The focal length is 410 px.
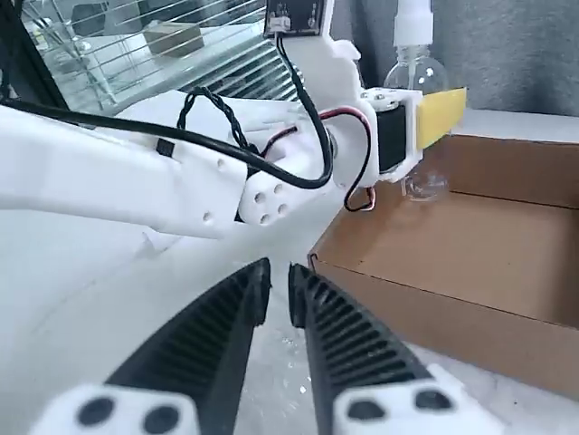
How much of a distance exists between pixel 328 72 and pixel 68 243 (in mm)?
322

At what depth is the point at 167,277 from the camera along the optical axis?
12.95 inches

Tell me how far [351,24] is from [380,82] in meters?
0.073

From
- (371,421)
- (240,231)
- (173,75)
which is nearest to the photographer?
(371,421)

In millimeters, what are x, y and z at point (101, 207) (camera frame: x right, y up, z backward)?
(-68, 4, -141)

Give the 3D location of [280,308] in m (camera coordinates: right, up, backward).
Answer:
(-0.012, -0.062, -0.280)

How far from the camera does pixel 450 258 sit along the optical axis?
281 millimetres

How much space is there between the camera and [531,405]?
0.651 ft

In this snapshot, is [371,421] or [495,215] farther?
[495,215]

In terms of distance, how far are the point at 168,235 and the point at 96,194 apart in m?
0.241

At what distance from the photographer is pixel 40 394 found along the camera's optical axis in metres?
0.262

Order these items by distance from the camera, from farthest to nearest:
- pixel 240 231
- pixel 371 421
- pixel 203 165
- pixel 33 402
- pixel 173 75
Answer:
pixel 173 75
pixel 240 231
pixel 33 402
pixel 203 165
pixel 371 421

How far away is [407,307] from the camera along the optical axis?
215mm

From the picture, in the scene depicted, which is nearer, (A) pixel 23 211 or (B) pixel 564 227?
(B) pixel 564 227

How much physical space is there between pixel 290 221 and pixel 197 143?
8.24 inches

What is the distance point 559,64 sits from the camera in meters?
0.359

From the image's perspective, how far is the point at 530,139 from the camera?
0.371 meters

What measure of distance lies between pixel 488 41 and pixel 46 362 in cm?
45.1

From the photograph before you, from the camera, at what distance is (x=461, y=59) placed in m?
0.405

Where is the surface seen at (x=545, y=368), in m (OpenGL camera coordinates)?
(0.114, -0.069, -0.189)

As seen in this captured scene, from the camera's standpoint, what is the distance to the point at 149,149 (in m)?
0.155

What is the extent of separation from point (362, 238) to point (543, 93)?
24.3 cm

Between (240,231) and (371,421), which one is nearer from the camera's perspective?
(371,421)
